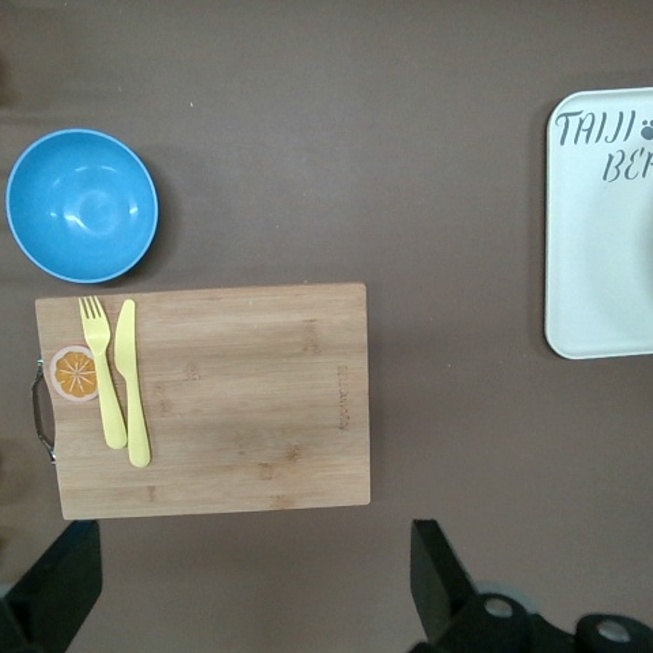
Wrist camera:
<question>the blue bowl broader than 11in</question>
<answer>No.</answer>
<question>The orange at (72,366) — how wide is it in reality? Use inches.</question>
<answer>1.8in.</answer>
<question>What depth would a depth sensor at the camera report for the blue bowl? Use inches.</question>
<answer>19.6in.</answer>
